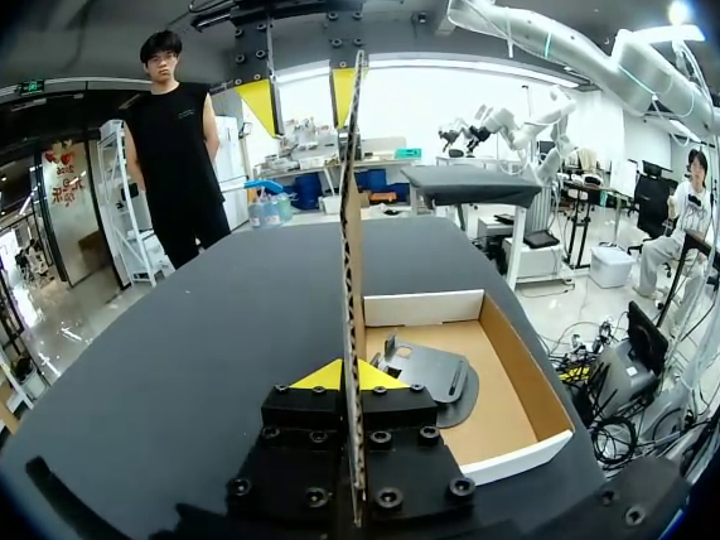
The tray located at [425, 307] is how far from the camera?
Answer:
around 28.5 centimetres
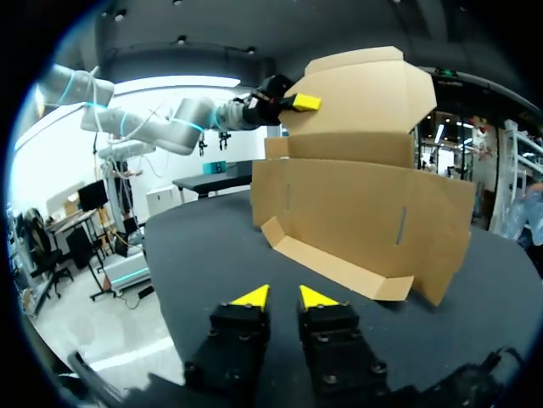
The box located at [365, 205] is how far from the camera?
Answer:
around 19.9 centimetres
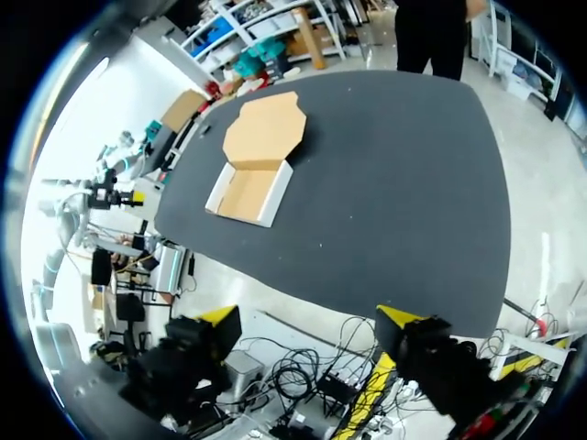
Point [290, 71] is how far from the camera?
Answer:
around 187.9 centimetres
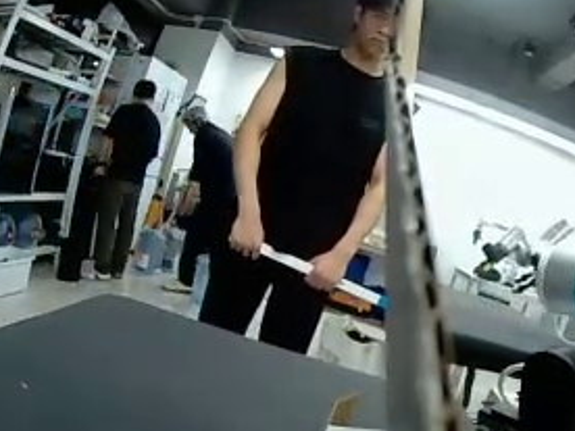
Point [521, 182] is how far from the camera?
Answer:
around 442.1 centimetres
